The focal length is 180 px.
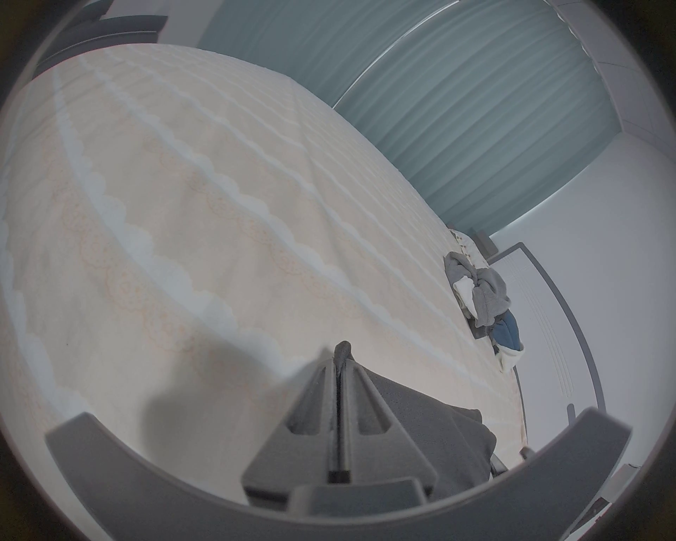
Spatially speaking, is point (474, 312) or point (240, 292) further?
point (474, 312)

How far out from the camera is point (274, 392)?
76 mm

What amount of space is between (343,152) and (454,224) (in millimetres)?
1484

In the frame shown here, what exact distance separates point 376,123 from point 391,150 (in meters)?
0.228

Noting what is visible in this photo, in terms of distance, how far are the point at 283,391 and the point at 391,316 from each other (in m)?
0.122

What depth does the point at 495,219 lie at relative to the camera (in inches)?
49.89

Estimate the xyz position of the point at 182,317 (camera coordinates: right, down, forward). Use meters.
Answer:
(-0.069, 0.021, 0.066)

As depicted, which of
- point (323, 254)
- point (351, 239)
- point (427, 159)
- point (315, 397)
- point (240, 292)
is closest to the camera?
point (315, 397)

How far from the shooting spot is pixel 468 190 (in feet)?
3.942

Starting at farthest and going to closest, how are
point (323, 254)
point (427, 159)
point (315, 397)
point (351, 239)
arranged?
1. point (427, 159)
2. point (351, 239)
3. point (323, 254)
4. point (315, 397)

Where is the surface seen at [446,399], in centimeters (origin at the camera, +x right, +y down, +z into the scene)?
(12.5, 14.8, 16.2)

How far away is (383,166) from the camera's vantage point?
25.46 inches

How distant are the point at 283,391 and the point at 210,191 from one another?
0.133 metres

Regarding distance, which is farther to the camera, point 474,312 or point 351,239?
point 474,312

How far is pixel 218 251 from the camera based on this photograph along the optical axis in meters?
0.092

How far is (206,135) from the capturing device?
125 millimetres

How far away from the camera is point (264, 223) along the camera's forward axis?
124 millimetres

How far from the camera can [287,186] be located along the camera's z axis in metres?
0.163

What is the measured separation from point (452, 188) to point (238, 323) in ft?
5.421

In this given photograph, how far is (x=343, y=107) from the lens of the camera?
1045mm

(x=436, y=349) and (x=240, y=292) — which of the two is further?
(x=436, y=349)

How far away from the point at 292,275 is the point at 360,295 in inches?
2.51

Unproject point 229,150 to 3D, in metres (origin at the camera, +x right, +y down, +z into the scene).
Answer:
(-0.099, -0.110, 0.135)
